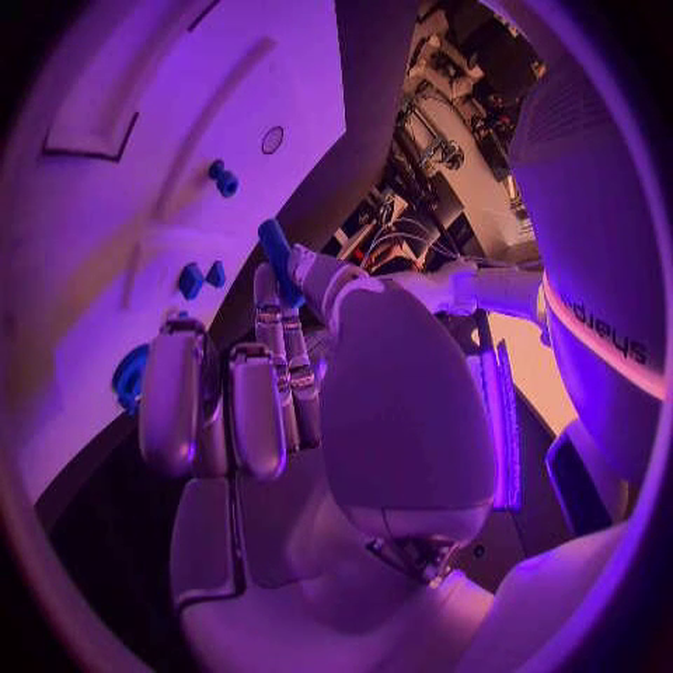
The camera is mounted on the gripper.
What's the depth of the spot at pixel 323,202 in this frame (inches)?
13.0
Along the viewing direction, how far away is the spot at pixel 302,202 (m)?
0.262
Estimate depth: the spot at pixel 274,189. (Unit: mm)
177
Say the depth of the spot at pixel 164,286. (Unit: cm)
12.5
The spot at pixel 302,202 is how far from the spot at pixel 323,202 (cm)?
8.5
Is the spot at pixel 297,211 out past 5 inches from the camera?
yep
